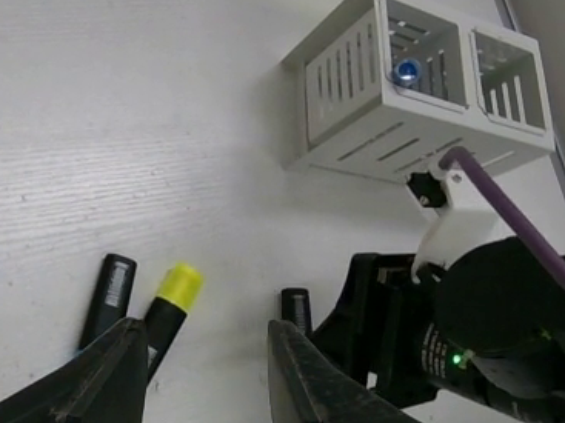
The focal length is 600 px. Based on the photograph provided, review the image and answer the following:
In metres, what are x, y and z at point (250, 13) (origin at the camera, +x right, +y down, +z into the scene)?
(-0.031, -0.181, 0.567)

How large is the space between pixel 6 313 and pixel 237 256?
0.184 m

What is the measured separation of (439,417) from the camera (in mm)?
554

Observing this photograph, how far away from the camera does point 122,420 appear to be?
112 mm

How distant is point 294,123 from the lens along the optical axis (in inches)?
22.03

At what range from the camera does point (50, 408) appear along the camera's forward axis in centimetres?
8.4

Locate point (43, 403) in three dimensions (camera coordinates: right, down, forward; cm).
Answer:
(-3.6, 2.9, 8.6)

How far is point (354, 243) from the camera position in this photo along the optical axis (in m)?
0.559

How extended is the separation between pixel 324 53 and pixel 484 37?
0.132 metres

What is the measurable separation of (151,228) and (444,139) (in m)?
0.242

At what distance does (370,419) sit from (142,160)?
0.408 m

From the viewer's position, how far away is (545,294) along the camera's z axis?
0.259 m

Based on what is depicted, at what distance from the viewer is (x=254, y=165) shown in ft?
1.716

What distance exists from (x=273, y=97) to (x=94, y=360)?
0.466m

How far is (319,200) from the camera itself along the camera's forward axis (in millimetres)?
550

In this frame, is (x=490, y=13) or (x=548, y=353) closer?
(x=548, y=353)

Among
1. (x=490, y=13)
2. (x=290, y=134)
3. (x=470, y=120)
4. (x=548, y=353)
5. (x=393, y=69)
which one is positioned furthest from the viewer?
(x=490, y=13)

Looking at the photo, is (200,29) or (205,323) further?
(200,29)

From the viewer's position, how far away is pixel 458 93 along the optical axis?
49.2 centimetres

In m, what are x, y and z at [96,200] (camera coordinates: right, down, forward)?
(-0.138, -0.008, 0.438)

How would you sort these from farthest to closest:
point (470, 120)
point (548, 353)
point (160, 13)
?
1. point (160, 13)
2. point (470, 120)
3. point (548, 353)

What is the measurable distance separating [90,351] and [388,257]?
286 mm

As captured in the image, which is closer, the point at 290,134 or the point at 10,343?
the point at 10,343
